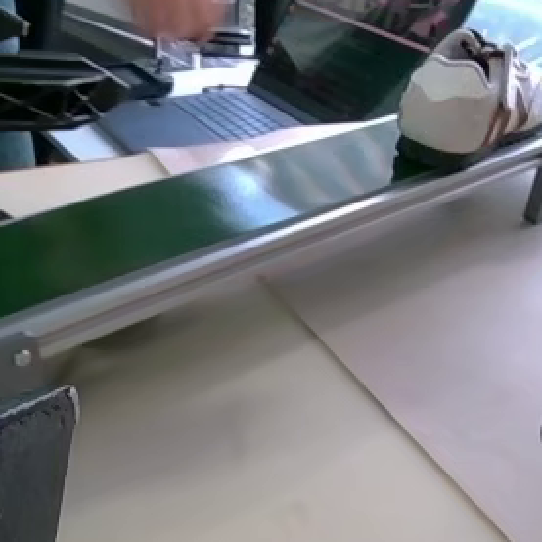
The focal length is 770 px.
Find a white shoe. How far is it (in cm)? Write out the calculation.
Position in the image: (472, 98)
Edges: (427, 164), (516, 52)
Size in the image = √((516 - 427)² + (164 - 52)²) = 143 px
Actual size ≈ 7.7 cm
Distance from the camera = focal length × actual size / size in the image = 770 × 7.7 / 143 = 41.5 cm
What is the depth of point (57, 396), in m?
0.10
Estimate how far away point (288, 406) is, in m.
0.35
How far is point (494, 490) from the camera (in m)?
0.32
